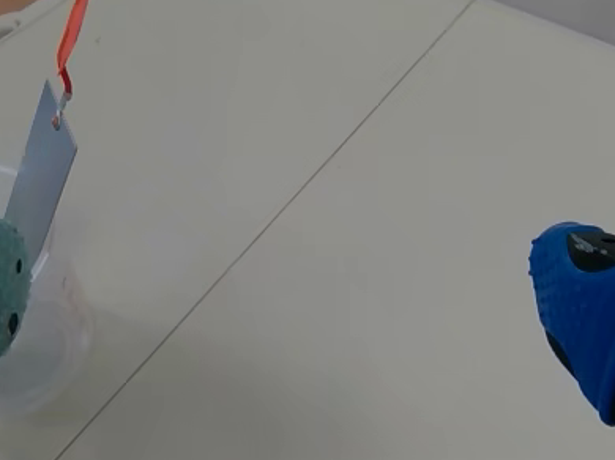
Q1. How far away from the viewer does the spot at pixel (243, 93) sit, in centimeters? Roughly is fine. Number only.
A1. 41

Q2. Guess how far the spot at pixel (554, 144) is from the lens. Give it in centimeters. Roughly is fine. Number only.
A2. 37

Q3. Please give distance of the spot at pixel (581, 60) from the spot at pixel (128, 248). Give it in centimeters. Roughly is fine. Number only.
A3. 32

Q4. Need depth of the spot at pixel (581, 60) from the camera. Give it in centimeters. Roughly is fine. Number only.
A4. 41

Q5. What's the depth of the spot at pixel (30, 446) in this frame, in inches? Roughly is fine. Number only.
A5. 11

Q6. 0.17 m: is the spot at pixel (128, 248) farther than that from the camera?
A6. Yes

